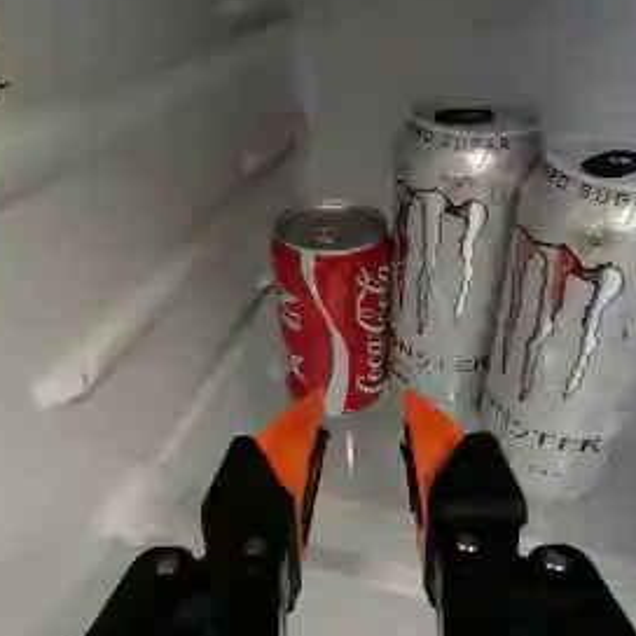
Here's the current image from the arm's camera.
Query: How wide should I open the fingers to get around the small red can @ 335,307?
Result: roughly 5.3 cm
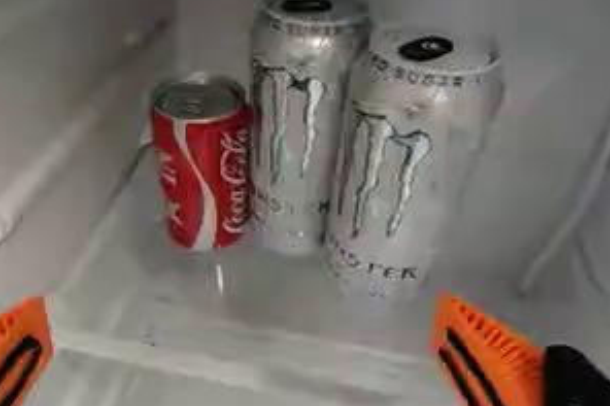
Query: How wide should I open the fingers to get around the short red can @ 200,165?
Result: roughly 5.0 cm
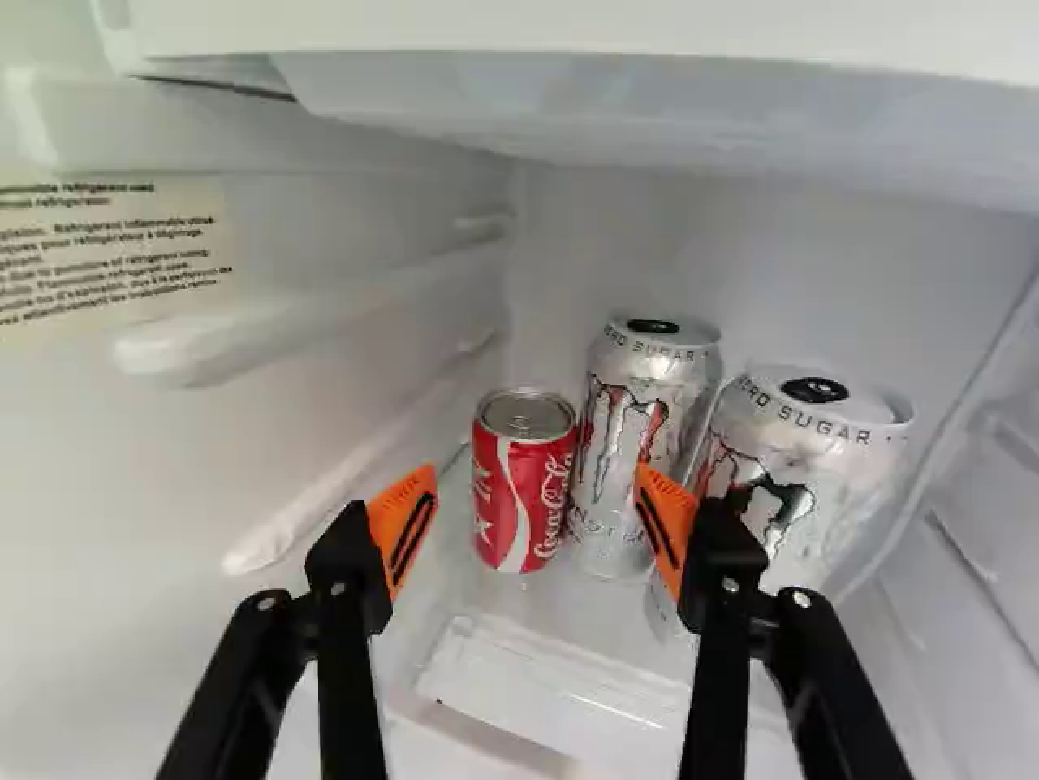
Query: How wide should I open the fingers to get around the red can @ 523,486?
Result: roughly 5.1 cm
